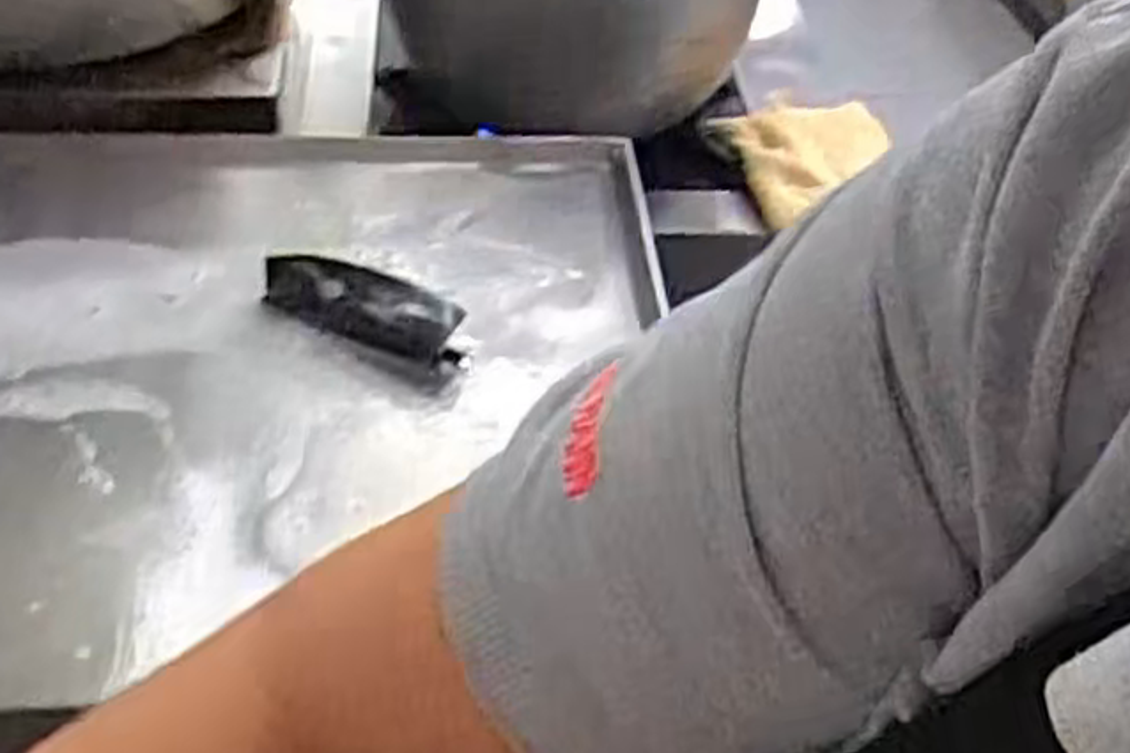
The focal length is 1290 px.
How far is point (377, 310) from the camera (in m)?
0.68
